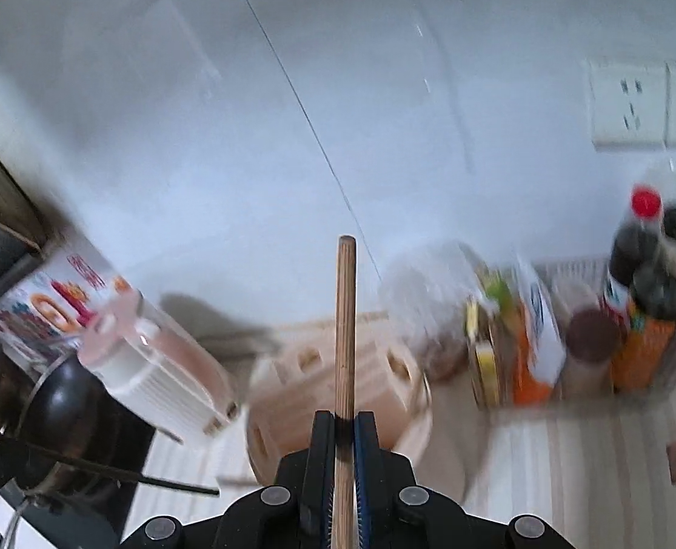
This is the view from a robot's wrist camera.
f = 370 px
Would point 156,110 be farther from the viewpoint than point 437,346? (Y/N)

N.

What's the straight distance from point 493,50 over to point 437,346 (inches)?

~14.1 inches.

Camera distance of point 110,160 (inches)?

~15.4 inches.

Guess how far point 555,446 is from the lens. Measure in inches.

~13.5 inches.

